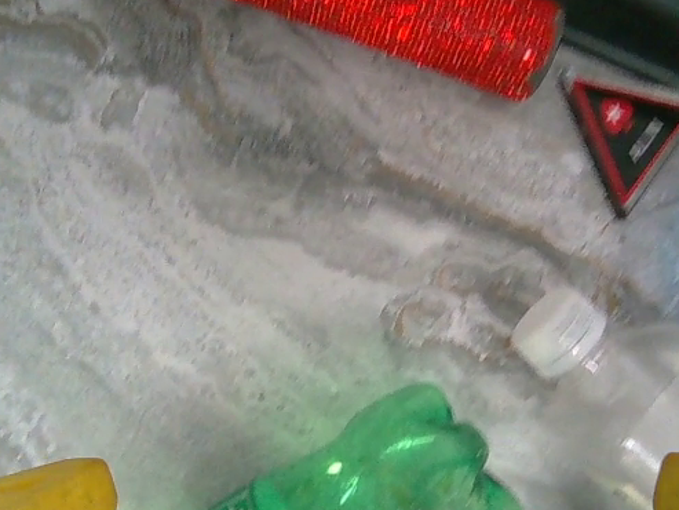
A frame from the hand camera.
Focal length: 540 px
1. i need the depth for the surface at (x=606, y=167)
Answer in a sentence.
The surface at (x=606, y=167) has a depth from the camera of 226 mm.
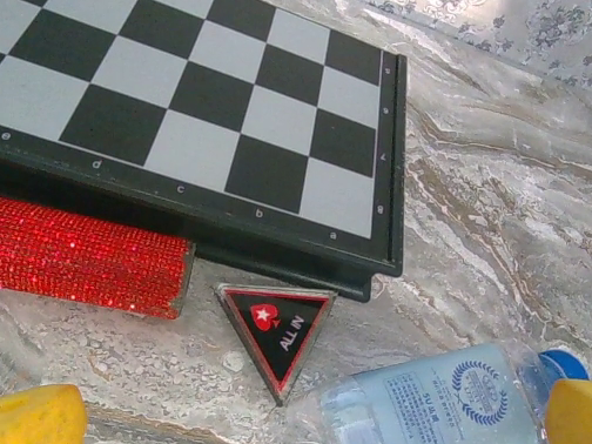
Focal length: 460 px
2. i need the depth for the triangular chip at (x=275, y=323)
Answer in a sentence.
The triangular chip at (x=275, y=323) has a depth from the camera of 240 mm.
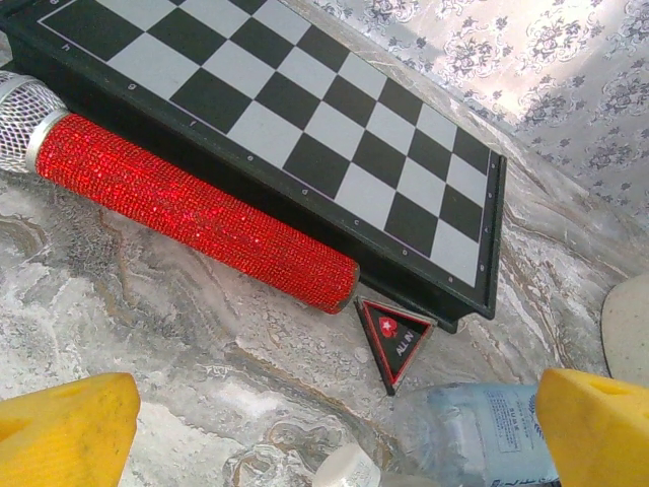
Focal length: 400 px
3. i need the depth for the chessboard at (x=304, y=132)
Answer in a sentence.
The chessboard at (x=304, y=132) has a depth from the camera of 278 mm.
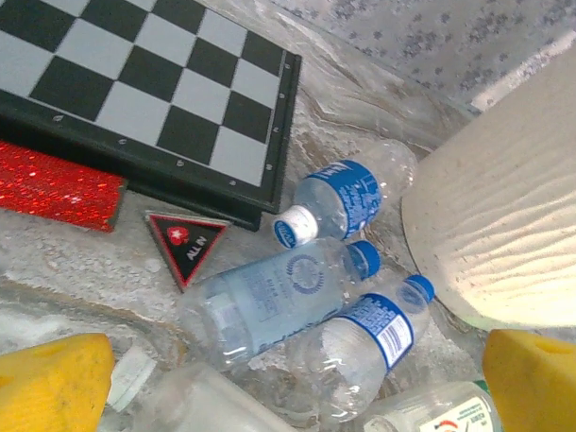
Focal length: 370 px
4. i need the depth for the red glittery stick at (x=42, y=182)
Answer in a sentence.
The red glittery stick at (x=42, y=182) has a depth from the camera of 217 mm.
